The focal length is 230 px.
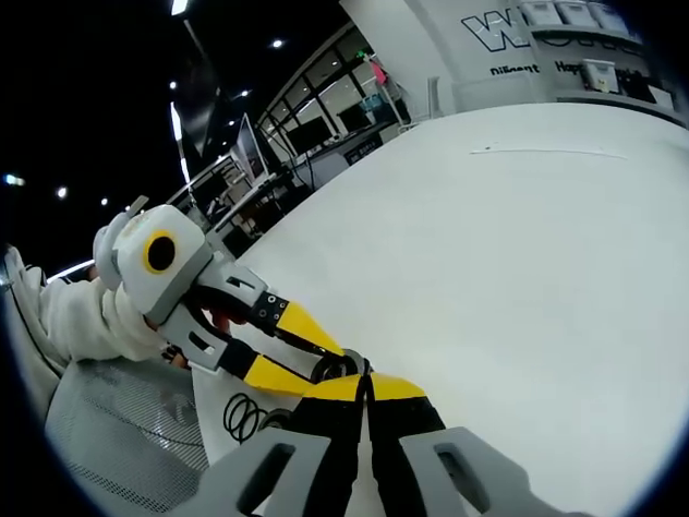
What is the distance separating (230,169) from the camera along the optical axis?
4575 mm

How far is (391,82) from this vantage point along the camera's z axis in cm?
190.1

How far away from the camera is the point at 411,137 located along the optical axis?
0.683 meters

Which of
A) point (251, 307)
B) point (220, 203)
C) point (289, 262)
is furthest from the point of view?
point (220, 203)

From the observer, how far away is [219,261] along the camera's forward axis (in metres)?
0.164

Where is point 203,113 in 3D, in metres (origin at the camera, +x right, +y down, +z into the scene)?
(-0.474, -0.481, 0.549)

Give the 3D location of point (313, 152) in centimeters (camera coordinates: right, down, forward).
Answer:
(-39.3, -131.2, 262.8)

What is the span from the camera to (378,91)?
207.6cm

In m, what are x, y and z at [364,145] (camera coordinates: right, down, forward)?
(0.187, -1.108, 2.072)

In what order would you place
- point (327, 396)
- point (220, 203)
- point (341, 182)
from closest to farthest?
point (327, 396) → point (341, 182) → point (220, 203)

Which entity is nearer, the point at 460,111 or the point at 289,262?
the point at 289,262

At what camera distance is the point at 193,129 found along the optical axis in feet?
2.279

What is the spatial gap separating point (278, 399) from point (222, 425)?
77 mm

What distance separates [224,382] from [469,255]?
27.6 cm

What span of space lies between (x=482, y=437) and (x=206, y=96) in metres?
0.844

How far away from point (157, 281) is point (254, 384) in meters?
0.092

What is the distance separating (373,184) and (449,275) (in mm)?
322

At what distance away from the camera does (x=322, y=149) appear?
2343 mm

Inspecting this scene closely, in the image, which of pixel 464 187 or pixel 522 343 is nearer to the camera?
pixel 522 343

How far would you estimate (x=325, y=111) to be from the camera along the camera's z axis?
3754 mm

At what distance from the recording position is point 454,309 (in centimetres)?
14.1

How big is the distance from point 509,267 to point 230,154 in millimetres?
5848

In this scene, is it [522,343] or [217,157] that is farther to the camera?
[217,157]
